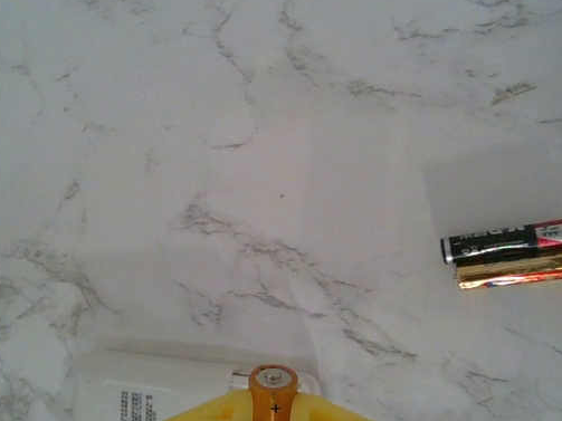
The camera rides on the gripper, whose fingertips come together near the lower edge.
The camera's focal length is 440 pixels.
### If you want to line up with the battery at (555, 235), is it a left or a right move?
For the battery at (555, 235), it's right.

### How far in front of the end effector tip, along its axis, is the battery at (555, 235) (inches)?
Looks like 2.6 inches.

